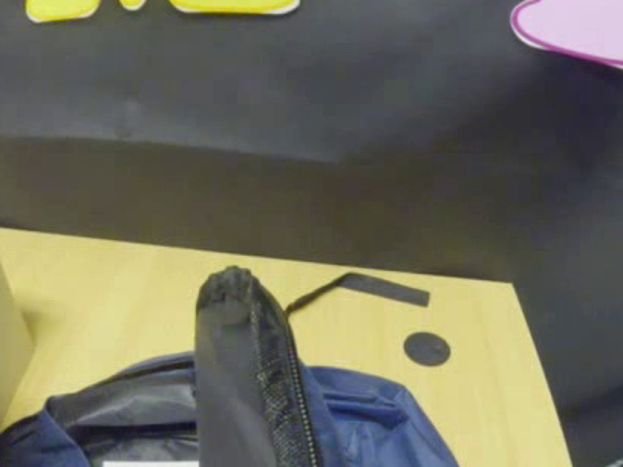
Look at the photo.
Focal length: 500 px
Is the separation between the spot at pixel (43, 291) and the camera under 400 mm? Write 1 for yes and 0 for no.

0

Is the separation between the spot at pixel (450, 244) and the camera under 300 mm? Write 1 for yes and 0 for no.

0

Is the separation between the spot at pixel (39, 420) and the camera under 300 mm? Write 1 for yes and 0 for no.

0

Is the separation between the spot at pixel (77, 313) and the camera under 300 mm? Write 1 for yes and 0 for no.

0

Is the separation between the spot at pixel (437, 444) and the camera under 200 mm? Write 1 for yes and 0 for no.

0

